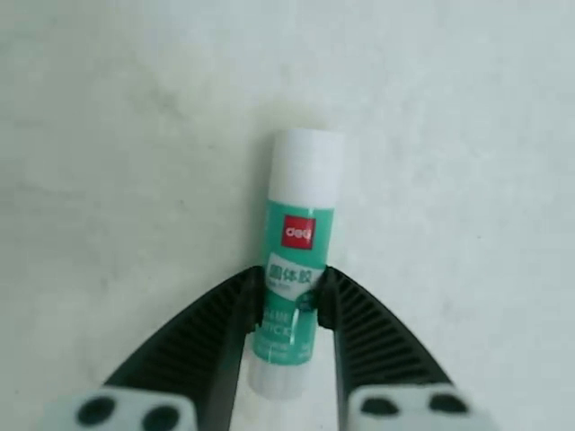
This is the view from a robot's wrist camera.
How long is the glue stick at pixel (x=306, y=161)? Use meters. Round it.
About 0.09m.
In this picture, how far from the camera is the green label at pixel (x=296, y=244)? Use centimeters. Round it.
It's roughly 12cm from the lens.
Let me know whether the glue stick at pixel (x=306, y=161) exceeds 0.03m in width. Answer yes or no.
no
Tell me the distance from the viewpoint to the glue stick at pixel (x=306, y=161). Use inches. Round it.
That's 5in.
